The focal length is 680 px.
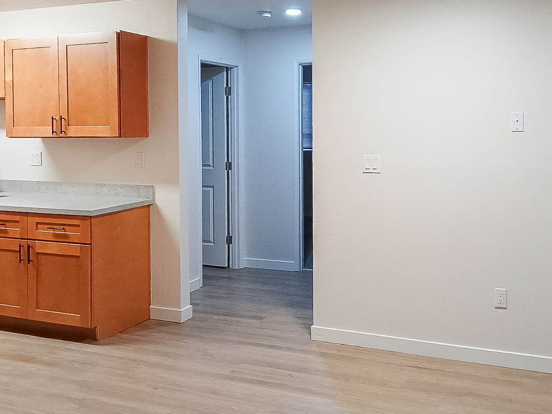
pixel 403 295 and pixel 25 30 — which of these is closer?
pixel 403 295

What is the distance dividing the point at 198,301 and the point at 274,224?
1487 millimetres

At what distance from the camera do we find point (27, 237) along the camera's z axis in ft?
14.4

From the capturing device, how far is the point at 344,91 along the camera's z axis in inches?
166

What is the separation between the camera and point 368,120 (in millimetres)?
4175

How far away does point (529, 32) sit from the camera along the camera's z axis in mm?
3787

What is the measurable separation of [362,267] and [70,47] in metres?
2.42

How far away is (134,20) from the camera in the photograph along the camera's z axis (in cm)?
473

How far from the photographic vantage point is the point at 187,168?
484 cm

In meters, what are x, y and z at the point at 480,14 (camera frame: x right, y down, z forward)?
(1.15, -1.08, 3.87)

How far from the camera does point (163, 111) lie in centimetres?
471

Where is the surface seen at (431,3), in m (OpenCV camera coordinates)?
(0.90, -1.18, 3.96)

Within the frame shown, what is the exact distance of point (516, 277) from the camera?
392 cm

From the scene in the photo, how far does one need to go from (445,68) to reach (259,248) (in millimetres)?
3233

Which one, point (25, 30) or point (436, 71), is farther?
point (25, 30)

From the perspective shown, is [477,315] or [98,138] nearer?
[477,315]

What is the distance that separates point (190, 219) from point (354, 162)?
2.09 m

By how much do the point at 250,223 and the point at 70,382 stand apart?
3334mm

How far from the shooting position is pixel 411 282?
416 cm

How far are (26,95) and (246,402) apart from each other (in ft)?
8.88

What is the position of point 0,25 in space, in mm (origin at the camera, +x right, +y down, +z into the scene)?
(-2131, -1404, 5140)
